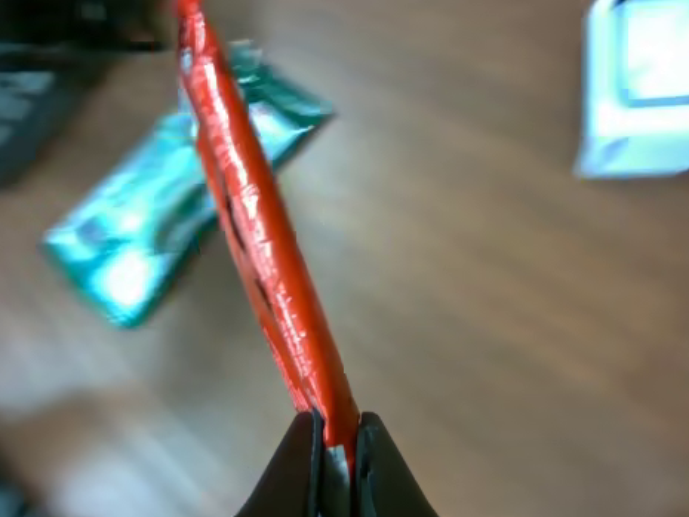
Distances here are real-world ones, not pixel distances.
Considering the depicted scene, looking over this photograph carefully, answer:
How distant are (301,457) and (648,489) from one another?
35.9 centimetres

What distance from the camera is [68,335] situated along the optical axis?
0.466 m

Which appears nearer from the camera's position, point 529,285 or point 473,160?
point 529,285

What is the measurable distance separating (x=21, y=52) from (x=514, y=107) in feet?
1.294

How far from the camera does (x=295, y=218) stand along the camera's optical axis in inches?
17.62

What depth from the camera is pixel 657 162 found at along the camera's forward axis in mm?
374

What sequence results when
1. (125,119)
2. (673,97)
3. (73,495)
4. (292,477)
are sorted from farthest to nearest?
(125,119) → (73,495) → (673,97) → (292,477)

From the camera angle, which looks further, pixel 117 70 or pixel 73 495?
pixel 117 70

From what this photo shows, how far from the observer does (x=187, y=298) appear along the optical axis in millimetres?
449

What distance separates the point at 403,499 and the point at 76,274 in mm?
487

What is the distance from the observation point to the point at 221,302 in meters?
0.439

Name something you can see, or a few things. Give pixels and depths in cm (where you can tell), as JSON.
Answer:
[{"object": "scanner", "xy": [660, 76], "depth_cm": 34.4}, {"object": "red packet", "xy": [264, 230]}]

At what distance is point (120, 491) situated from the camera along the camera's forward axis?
412 millimetres

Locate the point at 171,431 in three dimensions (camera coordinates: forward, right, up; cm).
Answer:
(41.6, -15.2, -15.2)

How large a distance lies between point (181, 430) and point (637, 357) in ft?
1.218

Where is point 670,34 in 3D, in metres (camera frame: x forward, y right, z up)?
(0.349, 0.237, 0.163)

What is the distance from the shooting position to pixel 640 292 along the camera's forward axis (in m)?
0.365

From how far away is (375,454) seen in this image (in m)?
0.075
